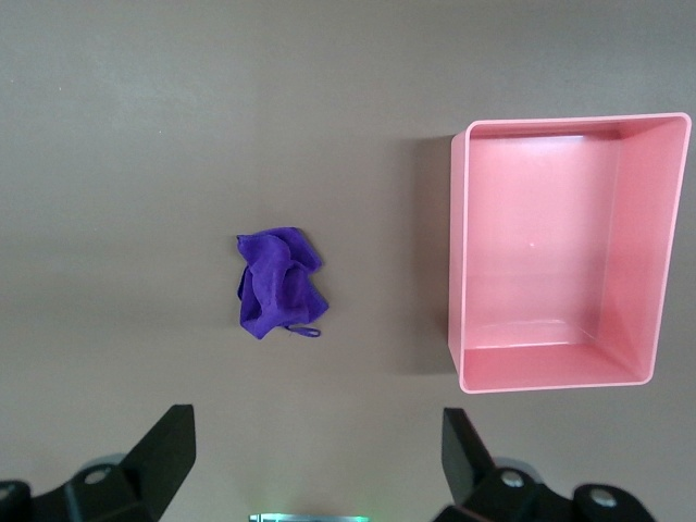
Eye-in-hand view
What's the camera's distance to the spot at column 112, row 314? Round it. ~59 centimetres.
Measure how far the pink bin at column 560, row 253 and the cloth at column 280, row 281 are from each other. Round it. ~38 centimetres.
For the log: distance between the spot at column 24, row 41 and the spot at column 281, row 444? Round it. ~63 centimetres.
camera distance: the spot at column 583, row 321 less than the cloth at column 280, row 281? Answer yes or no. No.
